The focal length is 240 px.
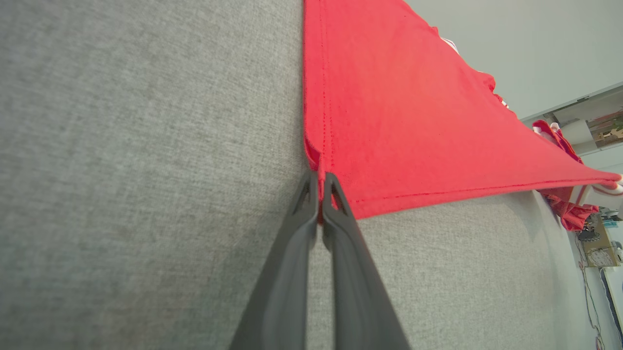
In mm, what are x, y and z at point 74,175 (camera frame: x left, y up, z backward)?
(66, -2, -64)

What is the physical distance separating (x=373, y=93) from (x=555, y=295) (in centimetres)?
38.1

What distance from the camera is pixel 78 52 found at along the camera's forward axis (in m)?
0.071

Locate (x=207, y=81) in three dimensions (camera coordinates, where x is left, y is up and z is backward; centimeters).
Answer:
(4.1, 3.4, -9.4)

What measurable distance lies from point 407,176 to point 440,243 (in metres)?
0.050

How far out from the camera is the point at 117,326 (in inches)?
2.44

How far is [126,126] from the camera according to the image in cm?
7.4

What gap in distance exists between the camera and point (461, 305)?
0.153 meters

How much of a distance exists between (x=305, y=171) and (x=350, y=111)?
2.07 inches

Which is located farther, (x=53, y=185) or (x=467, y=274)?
(x=467, y=274)

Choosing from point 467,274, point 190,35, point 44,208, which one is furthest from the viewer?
point 467,274

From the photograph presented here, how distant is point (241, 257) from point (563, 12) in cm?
85.2

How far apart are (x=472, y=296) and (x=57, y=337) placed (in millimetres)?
213

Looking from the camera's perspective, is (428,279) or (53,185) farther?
(428,279)

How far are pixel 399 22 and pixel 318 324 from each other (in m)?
0.240

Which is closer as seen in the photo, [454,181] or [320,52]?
[320,52]

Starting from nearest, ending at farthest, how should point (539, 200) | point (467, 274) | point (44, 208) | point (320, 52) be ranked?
point (44, 208), point (320, 52), point (467, 274), point (539, 200)

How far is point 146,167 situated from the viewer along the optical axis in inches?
2.94

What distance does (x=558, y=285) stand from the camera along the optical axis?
0.314 metres

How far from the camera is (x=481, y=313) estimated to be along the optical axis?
0.547 ft

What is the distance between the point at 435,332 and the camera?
134 millimetres

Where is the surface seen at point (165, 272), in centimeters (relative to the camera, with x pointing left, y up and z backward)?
(4.4, -3.2, -7.1)

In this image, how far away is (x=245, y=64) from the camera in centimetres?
10.6
